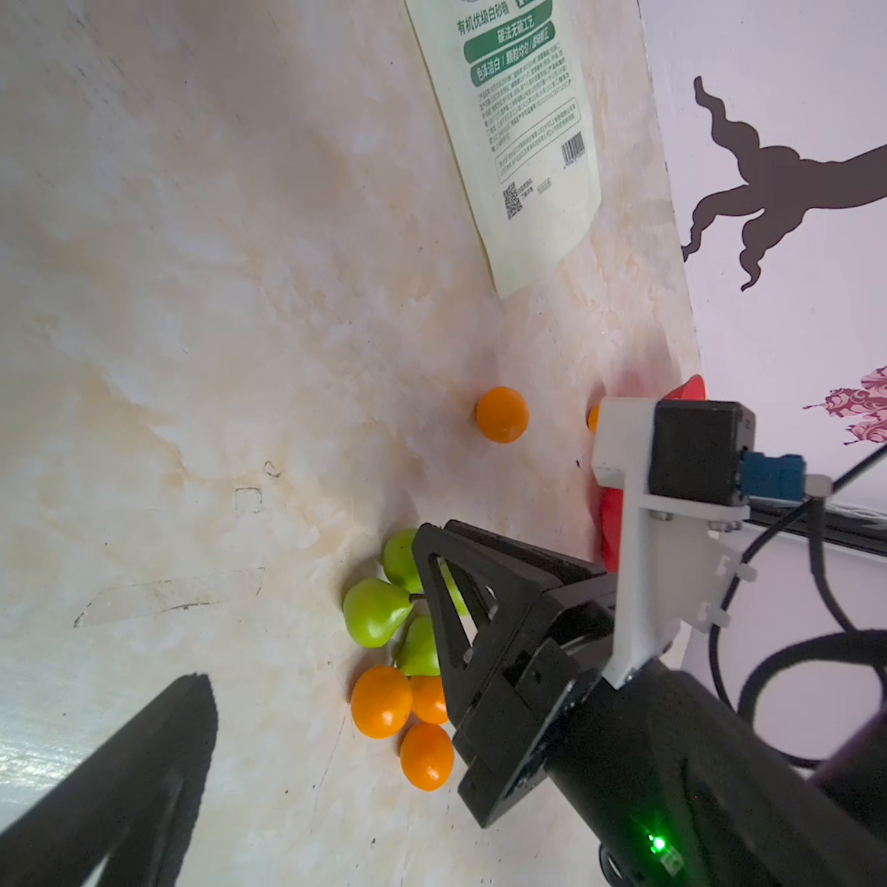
(1) Toward the white pouch in the image: is the green pear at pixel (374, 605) moved up or down?
Solution: Up
(2) With fingers that open to 51 mm, is the green pear narrow enough for the gripper to close around it? Answer yes or no.
Solution: Yes
